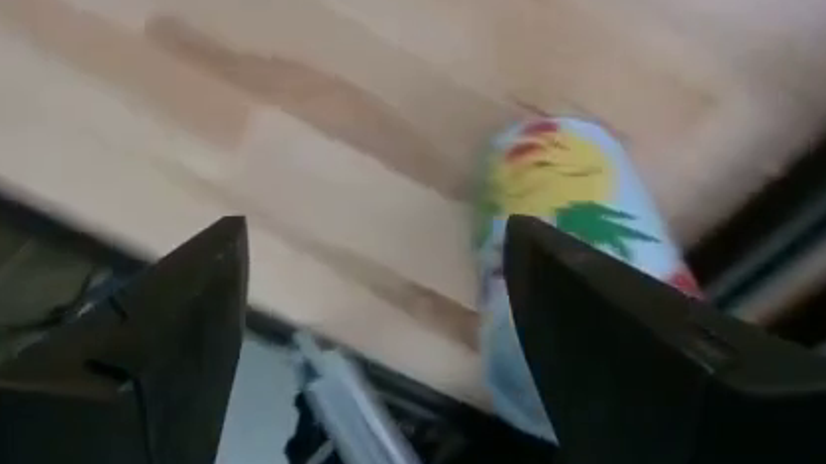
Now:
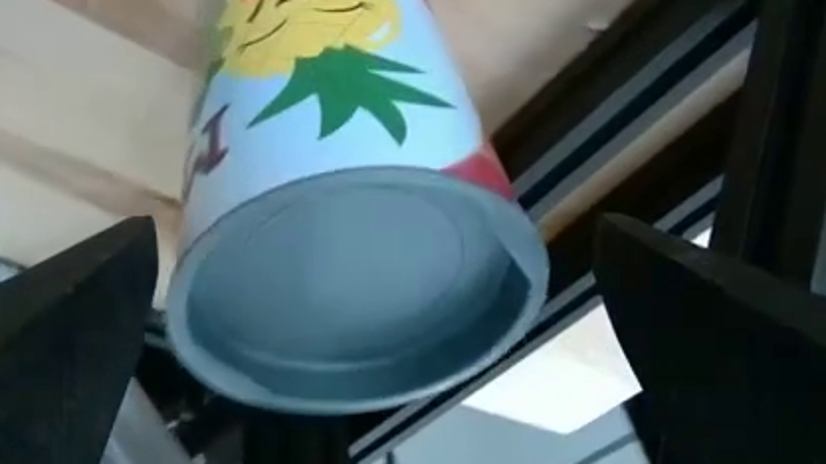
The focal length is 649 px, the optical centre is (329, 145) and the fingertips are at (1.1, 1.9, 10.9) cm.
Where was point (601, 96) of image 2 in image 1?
[774, 226]
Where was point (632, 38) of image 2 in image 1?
[799, 183]
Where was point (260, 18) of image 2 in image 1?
[522, 177]
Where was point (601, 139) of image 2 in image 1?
[774, 262]
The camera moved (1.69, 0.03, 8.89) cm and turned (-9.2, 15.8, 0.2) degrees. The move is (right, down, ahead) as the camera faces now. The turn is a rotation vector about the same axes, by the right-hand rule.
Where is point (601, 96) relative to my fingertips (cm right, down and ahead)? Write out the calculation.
Same point in image 1: (774, 226)
Lens distortion: too large to triangulate
Depth ≈ 17.1 cm
Right of the camera = (x − centre x) × depth / focal length = (601 − 329) × 17.1 / 649 = 7.2 cm
Down from the camera = (y − centre y) × depth / focal length = (96 − 145) × 17.1 / 649 = -1.3 cm
Offset = (right, down, depth) − fingertips = (7.2, -1.3, 17.1) − (1.1, 1.9, 10.9) = (6.1, -3.2, 6.2) cm
Between the fingers? no
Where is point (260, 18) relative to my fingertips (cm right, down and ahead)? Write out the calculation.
Same point in image 1: (522, 177)
Lens distortion: small
Corrected for the turn = (522, 177) rotated by (9.2, -15.8, -0.2) degrees = (338, 72)
Disparity in x = 338 − 260 = 78 px
Pixels from centre = 338 − 329 = 9 px
Depth = (focal length × move right − pixels from centre × move ahead) / disparity = (649 × 1.69 − 9 × 8.89) / 78 = (1096.81 − 80.01) / 78 = 1016.8 / 78 = 13.0 cm
Right of the camera = (x − centre x) × depth / focal length = (260 − 329) × 13.0 / 649 = -1.4 cm
Down from the camera = (y − centre y) × depth / focal length = (18 − 145) × 13.0 / 649 = -2.5 cm
Offset = (right, down, depth) − fingertips = (-1.4, -2.5, 13.0) − (1.1, 1.9, 10.9) = (-2.5, -4.4, 2.1) cm
Between the fingers? no
